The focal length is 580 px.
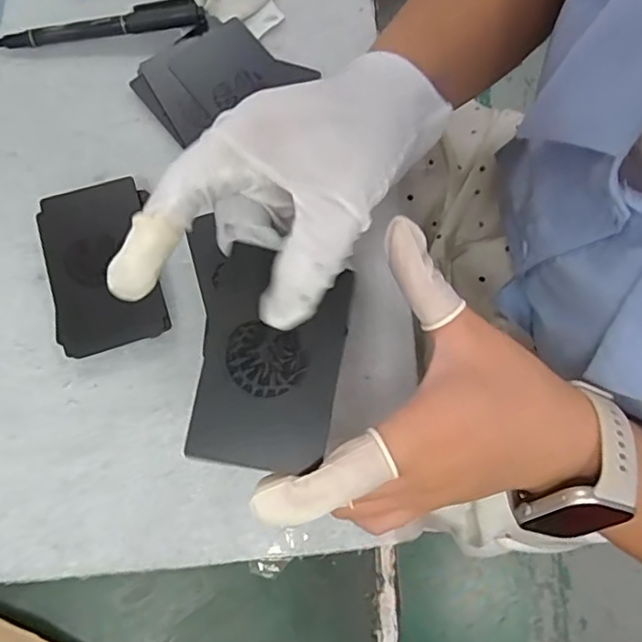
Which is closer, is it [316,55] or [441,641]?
[316,55]

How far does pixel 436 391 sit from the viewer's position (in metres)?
0.230

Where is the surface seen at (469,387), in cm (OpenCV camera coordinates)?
(6.0, 2.7, 23.2)

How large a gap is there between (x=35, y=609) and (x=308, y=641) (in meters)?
0.140

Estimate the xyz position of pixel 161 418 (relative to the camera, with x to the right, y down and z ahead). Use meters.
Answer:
(-0.085, 0.052, 0.309)

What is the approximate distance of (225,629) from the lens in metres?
0.290

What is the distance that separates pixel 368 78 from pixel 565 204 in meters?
0.122

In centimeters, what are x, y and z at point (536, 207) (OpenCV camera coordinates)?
(11.5, -6.0, 30.9)

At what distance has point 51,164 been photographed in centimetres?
34.3

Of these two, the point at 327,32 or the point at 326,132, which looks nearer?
the point at 326,132

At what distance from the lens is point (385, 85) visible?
0.245m

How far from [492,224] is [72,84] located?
0.302 m

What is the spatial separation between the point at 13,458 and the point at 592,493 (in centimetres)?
28.3

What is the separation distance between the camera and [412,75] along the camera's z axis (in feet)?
0.824

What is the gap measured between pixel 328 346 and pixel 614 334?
5.22 inches

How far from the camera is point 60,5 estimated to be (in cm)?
35.9

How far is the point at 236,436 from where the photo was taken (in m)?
0.221

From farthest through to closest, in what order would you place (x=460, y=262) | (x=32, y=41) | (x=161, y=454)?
(x=460, y=262) > (x=32, y=41) > (x=161, y=454)

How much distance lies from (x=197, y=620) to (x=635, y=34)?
1.086 ft

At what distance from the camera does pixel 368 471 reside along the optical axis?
0.219m

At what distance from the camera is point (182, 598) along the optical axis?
0.295 metres

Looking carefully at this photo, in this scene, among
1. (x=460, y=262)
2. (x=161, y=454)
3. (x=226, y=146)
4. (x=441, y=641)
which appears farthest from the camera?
(x=441, y=641)

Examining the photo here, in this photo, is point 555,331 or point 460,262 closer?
point 555,331
